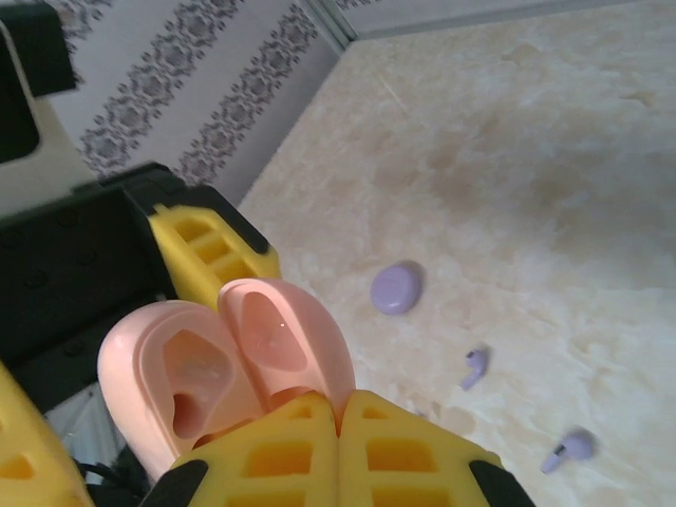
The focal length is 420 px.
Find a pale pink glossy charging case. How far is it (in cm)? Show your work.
Location: (188, 374)
Endpoints: (108, 406), (339, 331)
Size in pixels = sqrt((339 - 108)^2 + (406 - 331)^2) = 243 px
True size ≈ 4.8 cm
Depth = focal length * true size / size in pixels = 420 * 4.8 / 243 = 8.3 cm
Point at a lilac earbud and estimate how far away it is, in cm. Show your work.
Location: (578, 444)
Endpoints: (547, 457), (594, 439)
Size in pixels = sqrt((594 - 547)^2 + (457 - 439)^2) = 50 px
True size ≈ 3.0 cm
Depth = focal length * true size / size in pixels = 420 * 3.0 / 50 = 25.2 cm
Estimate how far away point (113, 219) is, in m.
0.143
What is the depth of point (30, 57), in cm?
11.1
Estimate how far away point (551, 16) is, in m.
0.455
